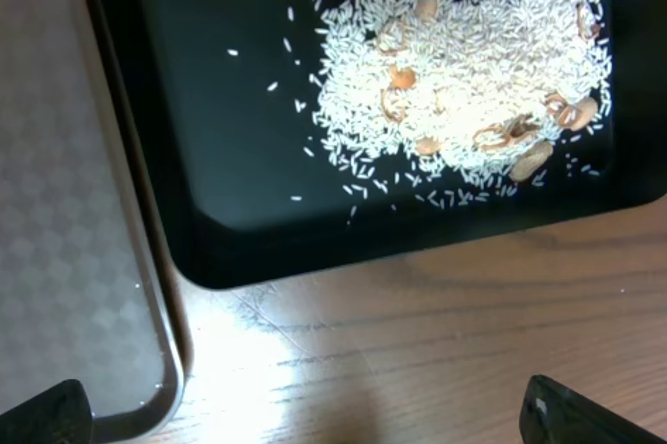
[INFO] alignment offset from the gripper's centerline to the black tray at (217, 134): 45 mm to the left; 24 mm up.
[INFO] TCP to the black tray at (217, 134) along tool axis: 190 mm.
